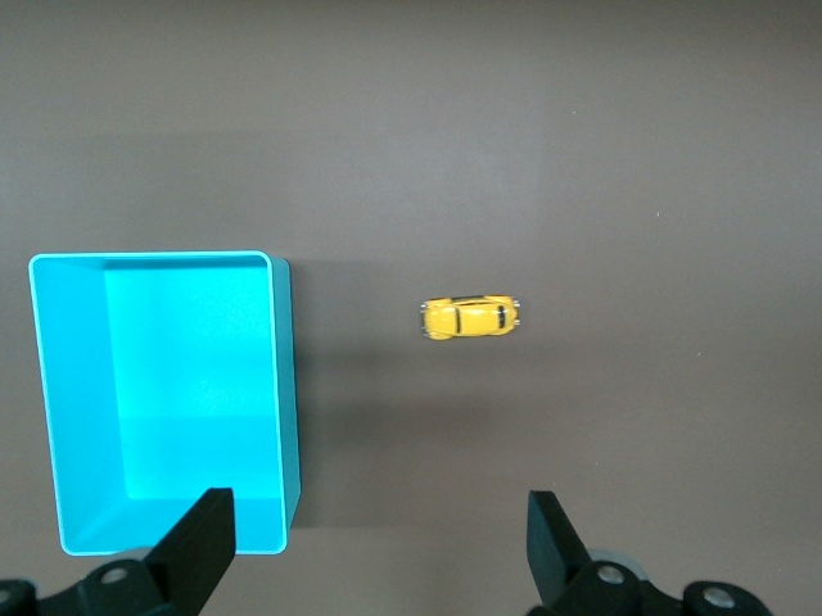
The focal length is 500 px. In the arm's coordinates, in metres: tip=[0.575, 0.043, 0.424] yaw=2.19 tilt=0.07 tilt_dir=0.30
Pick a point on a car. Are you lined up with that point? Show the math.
Car: pixel (472, 317)
Going straight down, the gripper lands at: (414, 308)
Gap right in the picture ≈ 0.064 m
Gap up in the picture ≈ -0.006 m
Picture right, in the arm's axes = (cos(yaw), sin(yaw)) = (cos(2.19), sin(2.19)) = (-0.580, 0.814)
Picture up, in the arm's axes = (-sin(yaw), cos(yaw)) = (-0.814, -0.580)
Move = gap right * picture right + gap up * picture up = 0.064 * (-0.580, 0.814) + (-0.006) * (-0.814, -0.580) = (-0.032, 0.056) m
New position = tip + move = (0.575, 0.043) + (-0.032, 0.056) = (0.543, 0.099) m
Distance to move = sqrt((-0.032)^2 + 0.056^2) = 0.064 m
Lined up (within 0.02 m)? 0.064 >= 0.02, so no
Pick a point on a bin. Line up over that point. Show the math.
Bin: pixel (287, 386)
Going straight down, the gripper lands at: (414, 308)
Gap right in the picture ≈ -0.143 m
Gap up in the picture ≈ -0.079 m
Picture right, in the arm's axes = (cos(yaw), sin(yaw)) = (cos(2.19), sin(2.19)) = (-0.580, 0.814)
Picture up, in the arm's axes = (-sin(yaw), cos(yaw)) = (-0.814, -0.580)
Move = gap right * picture right + gap up * picture up = -0.143 * (-0.580, 0.814) + (-0.079) * (-0.814, -0.580) = (0.147, -0.071) m
New position = tip + move = (0.575, 0.043) + (0.147, -0.071) = (0.722, -0.028) m
Distance to move = sqrt(0.147^2 + (-0.071)^2) = 0.163 m
Lined up to begin with (within 0.02 m)? 0.163 >= 0.02, so no
